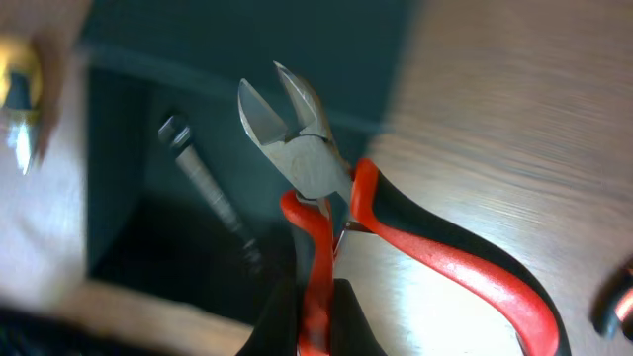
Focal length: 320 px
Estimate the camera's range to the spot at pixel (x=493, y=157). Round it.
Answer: The spot at pixel (x=493, y=157) sits about 11 in away.
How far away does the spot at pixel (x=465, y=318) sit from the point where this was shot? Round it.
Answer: It's roughly 13 in from the lens.
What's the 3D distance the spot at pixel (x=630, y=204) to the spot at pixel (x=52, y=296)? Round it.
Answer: About 24 in apart.
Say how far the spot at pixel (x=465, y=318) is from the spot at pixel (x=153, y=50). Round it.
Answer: I get 14 in.
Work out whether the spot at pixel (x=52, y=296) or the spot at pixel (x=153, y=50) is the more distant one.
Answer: The spot at pixel (x=52, y=296), I'd say.
